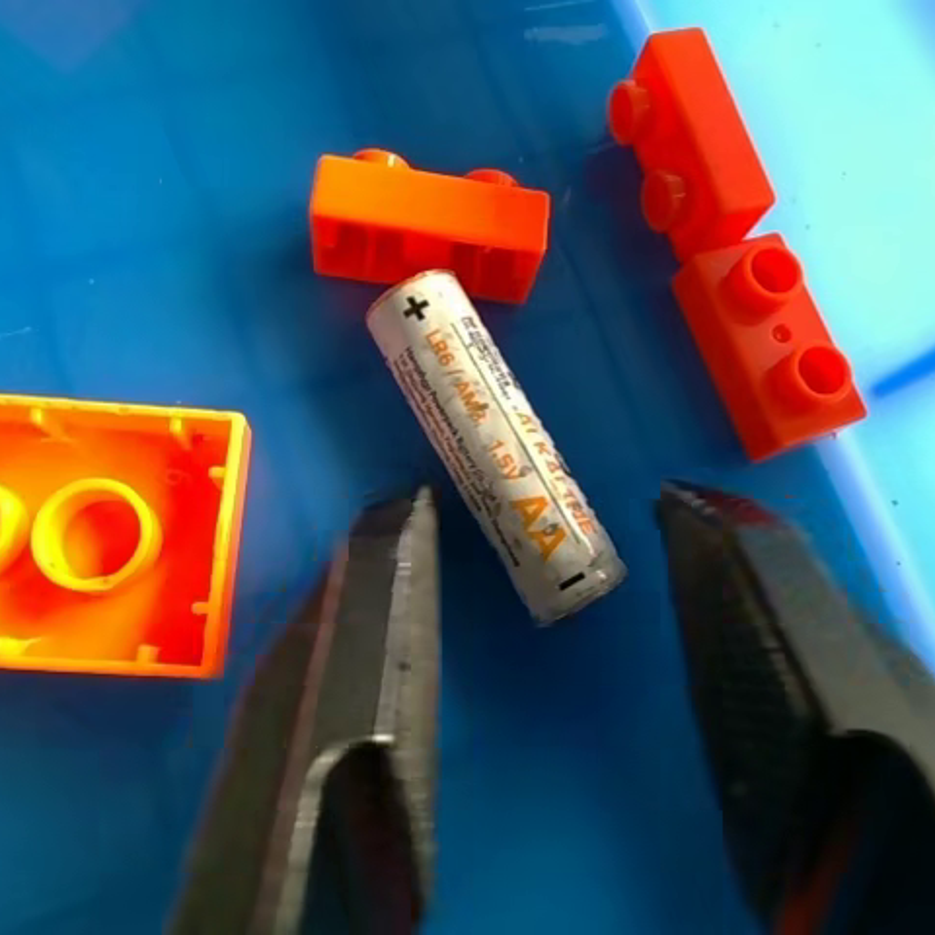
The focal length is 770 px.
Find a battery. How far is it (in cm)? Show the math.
Position in the image: (523, 495)
Edge pixels: (398, 284), (586, 603)
Size in pixels = √((586 - 398)² + (603 - 284)²) = 370 px
True size ≈ 4.9 cm
Depth = focal length × true size / size in pixels = 770 × 4.9 / 370 = 10.2 cm
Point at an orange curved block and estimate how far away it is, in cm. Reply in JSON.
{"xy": [34, 534], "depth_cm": 8.7}
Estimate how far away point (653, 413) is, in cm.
11.9
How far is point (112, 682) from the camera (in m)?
0.094
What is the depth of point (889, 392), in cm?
12.5
